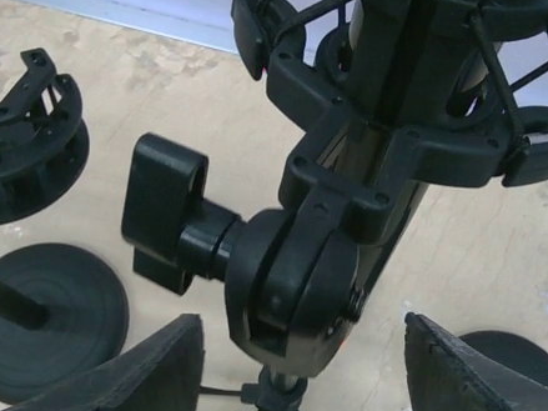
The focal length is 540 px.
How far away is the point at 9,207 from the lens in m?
0.231

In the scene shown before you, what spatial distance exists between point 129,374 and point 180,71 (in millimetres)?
391

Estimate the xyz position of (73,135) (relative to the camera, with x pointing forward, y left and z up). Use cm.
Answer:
(24.7, 8.8, 3.0)

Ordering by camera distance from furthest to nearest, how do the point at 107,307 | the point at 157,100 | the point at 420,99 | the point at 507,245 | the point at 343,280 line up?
the point at 157,100 > the point at 507,245 > the point at 107,307 > the point at 420,99 > the point at 343,280

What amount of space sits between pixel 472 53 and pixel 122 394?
0.317 feet

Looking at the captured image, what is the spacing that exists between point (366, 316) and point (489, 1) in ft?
0.971

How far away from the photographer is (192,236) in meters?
0.081

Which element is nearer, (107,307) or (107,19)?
(107,307)

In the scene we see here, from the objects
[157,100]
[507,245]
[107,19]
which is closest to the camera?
[507,245]

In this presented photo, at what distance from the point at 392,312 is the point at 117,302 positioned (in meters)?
0.190

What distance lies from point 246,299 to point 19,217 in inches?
7.42

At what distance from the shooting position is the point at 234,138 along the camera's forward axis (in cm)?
43.5

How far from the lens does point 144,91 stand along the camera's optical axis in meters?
0.451

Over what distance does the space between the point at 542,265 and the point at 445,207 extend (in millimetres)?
84

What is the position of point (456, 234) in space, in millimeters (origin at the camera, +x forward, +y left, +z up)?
(404, -139, -22)

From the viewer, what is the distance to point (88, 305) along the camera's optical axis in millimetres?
366

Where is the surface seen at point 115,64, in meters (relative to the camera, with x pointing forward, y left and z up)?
(0.461, 0.130, 0.116)

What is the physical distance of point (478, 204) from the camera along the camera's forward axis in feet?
1.358

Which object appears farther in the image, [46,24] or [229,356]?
[46,24]

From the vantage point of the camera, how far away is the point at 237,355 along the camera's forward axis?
0.368 m

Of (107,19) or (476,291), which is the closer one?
(476,291)

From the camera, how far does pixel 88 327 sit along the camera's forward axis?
0.360 m

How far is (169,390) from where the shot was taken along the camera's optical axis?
0.101 metres
